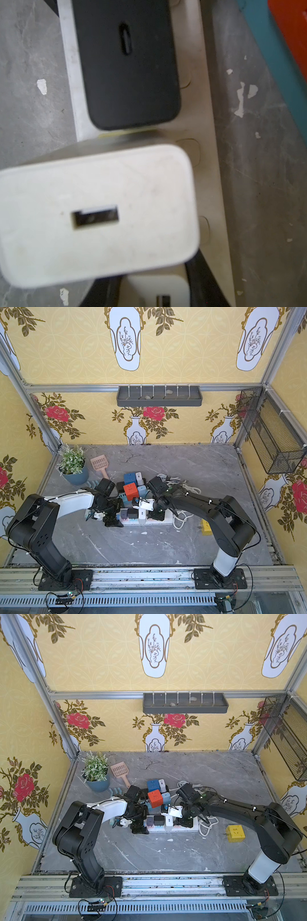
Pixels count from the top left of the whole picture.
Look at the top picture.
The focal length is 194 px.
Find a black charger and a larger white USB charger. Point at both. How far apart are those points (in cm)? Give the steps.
Black charger: at (123, 47), depth ≈ 5.8 cm
Larger white USB charger: at (90, 216), depth ≈ 5.2 cm
Offset in the image plane ≈ 4.6 cm
Depth offset = 5.8 - 5.2 = 0.6 cm
Distance = √(offset in the image plane² + depth offset²) = √(4.6² + 0.6²) = 4.6 cm
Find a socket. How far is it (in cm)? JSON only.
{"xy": [214, 147], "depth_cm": 10.9}
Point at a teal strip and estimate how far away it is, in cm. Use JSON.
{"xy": [303, 105], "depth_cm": 12.5}
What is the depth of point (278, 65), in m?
0.128
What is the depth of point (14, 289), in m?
0.137
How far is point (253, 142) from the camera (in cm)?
14.1
